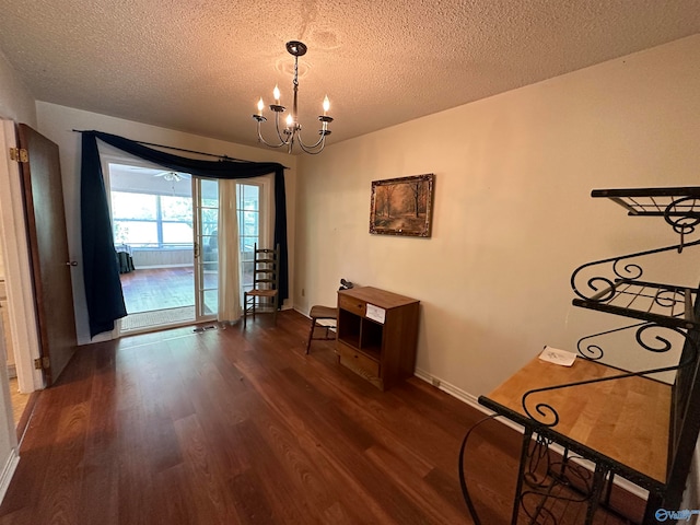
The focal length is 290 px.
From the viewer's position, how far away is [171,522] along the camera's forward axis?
1.39 m

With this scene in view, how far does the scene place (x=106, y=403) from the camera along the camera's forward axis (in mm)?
2207

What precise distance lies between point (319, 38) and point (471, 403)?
2.78 meters

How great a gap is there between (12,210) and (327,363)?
278 cm

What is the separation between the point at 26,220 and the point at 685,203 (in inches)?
164

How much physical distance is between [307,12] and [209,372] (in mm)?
2801

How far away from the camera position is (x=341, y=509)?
1.50 m

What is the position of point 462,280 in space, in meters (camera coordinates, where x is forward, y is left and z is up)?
(2.41, -0.94, -0.15)

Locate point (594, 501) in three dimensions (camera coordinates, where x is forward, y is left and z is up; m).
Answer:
(0.86, -0.73, -0.71)

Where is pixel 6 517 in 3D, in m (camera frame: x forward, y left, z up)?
(1.37, 1.63, -1.21)

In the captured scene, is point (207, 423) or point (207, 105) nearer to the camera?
point (207, 423)

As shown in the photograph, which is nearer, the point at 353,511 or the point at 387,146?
the point at 353,511

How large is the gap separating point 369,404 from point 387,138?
252 centimetres

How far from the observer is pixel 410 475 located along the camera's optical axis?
1711 millimetres

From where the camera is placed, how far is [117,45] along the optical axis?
1.73 m

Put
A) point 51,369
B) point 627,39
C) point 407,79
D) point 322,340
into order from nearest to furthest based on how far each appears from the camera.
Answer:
point 627,39
point 407,79
point 51,369
point 322,340

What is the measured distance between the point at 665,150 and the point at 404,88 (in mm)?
1551

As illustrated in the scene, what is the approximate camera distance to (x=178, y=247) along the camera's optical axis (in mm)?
8039

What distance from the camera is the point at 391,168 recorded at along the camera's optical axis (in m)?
2.96

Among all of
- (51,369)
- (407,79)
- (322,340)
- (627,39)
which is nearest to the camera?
(627,39)

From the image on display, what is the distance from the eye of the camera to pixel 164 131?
338cm

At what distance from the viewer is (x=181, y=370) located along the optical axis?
2705 mm

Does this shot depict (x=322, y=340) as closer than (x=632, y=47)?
No
